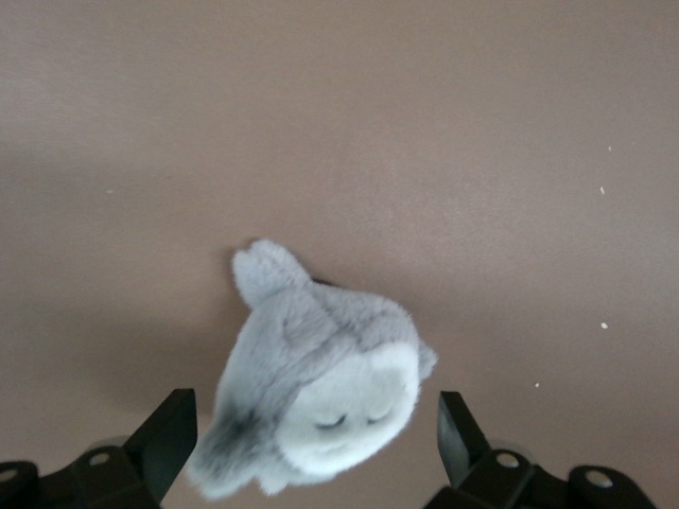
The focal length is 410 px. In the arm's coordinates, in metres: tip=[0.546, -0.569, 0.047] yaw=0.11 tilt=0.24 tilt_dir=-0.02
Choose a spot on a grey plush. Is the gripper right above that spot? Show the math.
Grey plush: at (318, 382)
Spot straight below the gripper: (317, 414)
Error right in the image ≈ 0.001 m
Error up in the image ≈ 0.015 m
Image right, in the arm's axes = (cos(yaw), sin(yaw)) = (cos(0.11), sin(0.11)) = (0.994, 0.110)
Image up, in the arm's axes = (-sin(yaw), cos(yaw)) = (-0.110, 0.994)
Move = error right · image right + error up · image up = 0.001 · (0.994, 0.110) + 0.015 · (-0.110, 0.994) = (-0.001, 0.015) m
Target = tip + move = (0.546, -0.569) + (-0.001, 0.015) = (0.545, -0.554) m
Length of the move = √((-0.001)² + 0.015²) = 0.015 m
Lined up (within 0.02 m)? 0.015 < 0.02, so yes
